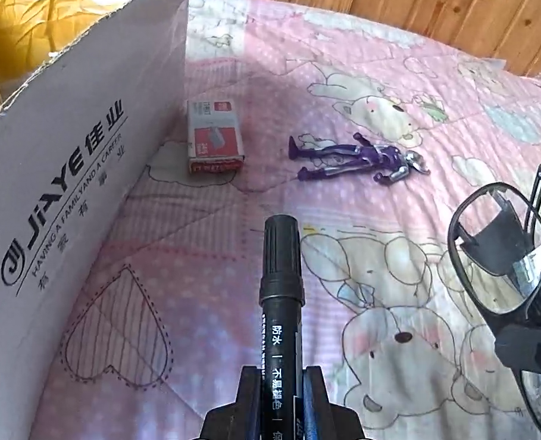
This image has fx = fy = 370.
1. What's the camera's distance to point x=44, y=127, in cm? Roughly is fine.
12 centimetres.
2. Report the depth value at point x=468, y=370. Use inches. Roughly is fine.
7 inches.
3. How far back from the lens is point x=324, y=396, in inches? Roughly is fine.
4 inches.
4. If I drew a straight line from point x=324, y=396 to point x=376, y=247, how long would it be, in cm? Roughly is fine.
15 centimetres.
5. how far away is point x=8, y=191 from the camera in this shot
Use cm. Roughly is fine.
10 centimetres.
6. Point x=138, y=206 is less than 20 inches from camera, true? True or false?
True.
